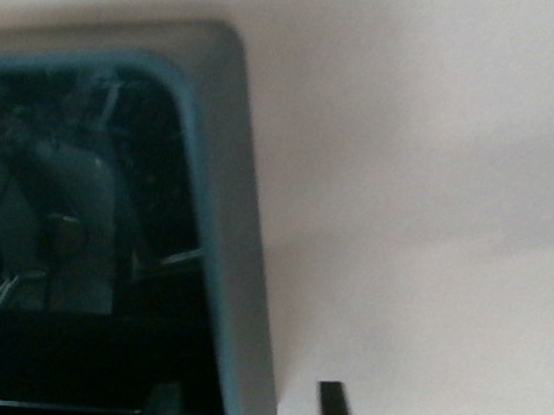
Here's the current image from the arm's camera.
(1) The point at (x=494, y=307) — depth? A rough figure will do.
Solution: 25 cm
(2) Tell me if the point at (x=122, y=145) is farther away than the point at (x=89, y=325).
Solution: no
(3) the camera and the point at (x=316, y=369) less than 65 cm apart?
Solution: yes
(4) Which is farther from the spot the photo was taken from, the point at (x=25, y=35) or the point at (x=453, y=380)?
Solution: the point at (x=453, y=380)
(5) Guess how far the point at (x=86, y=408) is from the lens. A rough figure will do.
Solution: 28 cm
